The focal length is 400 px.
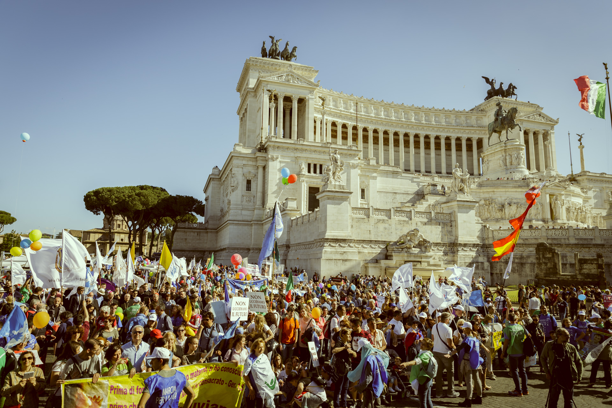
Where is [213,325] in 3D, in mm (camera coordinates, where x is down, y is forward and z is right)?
(2744, 9062, -2088)

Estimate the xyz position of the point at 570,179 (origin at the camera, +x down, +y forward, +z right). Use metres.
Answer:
(-4.03, 65.38, 43.21)

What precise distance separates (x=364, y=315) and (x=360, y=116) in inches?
2825

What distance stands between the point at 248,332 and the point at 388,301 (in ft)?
23.3

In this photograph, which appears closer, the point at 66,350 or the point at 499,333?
the point at 66,350

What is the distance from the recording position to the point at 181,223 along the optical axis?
6156cm

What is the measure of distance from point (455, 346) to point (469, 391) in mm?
1146

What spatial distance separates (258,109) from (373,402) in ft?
189

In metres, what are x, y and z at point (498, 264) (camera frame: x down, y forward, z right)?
(4.60, 30.52, 14.63)

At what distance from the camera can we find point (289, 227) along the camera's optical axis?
3728cm

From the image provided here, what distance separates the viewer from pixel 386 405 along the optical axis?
8.61m

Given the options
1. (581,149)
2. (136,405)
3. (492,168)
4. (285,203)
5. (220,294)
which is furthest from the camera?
(581,149)

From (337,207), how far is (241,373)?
21.6m

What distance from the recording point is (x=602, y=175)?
67.2 m

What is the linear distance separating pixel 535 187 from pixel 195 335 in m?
16.5

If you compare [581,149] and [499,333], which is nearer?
[499,333]

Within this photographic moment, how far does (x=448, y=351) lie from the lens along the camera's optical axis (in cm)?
900

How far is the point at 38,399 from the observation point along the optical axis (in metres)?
6.02

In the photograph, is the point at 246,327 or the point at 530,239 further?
the point at 530,239

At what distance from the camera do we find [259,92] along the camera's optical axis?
199 ft

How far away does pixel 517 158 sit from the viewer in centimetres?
5516

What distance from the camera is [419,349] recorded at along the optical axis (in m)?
9.33

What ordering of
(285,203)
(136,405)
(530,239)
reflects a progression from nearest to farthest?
(136,405) → (530,239) → (285,203)
